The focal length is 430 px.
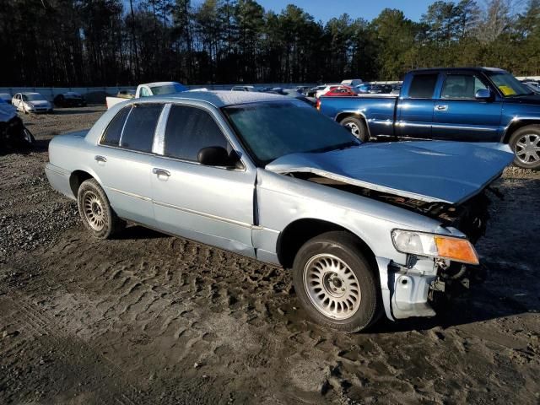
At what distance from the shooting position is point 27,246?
4.99 metres

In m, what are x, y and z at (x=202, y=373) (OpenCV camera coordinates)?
(-0.43, 1.08, 2.75)

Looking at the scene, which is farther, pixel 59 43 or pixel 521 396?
pixel 59 43

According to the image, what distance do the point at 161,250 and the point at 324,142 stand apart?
2.12m

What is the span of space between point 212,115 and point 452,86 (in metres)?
6.25

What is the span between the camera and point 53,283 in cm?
409

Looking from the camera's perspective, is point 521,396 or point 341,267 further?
point 341,267

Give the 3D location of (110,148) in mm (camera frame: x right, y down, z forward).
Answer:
(-1705, -584, 4648)

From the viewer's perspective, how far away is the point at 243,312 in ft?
11.3

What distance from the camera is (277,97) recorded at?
4.46m

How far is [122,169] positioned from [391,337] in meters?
3.01

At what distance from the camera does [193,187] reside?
377 centimetres

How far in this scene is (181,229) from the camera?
404 centimetres

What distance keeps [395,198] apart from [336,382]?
129cm

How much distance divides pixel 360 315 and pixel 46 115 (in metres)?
29.2

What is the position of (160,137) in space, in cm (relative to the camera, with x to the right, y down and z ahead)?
(-105, -63, 416)

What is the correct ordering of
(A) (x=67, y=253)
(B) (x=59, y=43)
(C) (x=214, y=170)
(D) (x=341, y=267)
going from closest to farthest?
(D) (x=341, y=267), (C) (x=214, y=170), (A) (x=67, y=253), (B) (x=59, y=43)

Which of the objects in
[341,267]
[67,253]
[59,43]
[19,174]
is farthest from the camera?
[59,43]

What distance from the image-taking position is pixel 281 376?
2.69 m

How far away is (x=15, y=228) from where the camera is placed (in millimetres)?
5578

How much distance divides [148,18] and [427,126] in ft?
229

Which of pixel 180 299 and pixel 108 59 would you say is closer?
pixel 180 299

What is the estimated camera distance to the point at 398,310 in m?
2.81
